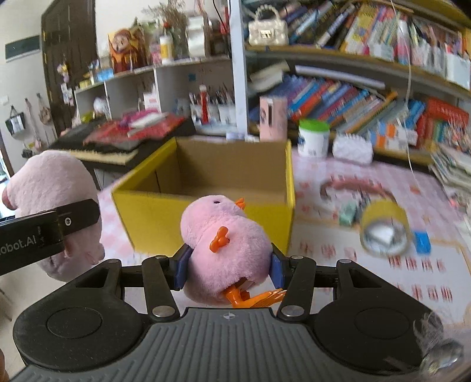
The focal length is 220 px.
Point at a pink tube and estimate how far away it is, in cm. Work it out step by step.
Location: (272, 117)
Opposite edges: (259, 118), (287, 118)
Span in pixels = 287 - 259 = 28 px
Real span ≈ 8.2 cm
Distance from the camera = focal length × real span / span in pixels = 220 × 8.2 / 28 = 64.4 cm
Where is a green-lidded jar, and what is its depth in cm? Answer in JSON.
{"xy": [313, 138], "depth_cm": 56.5}
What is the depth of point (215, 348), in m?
0.043
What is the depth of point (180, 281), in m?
0.097
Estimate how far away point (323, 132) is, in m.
0.554
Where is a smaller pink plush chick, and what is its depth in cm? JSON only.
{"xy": [227, 244], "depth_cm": 10.7}
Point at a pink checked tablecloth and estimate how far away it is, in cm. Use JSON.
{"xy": [306, 171], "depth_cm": 54.3}
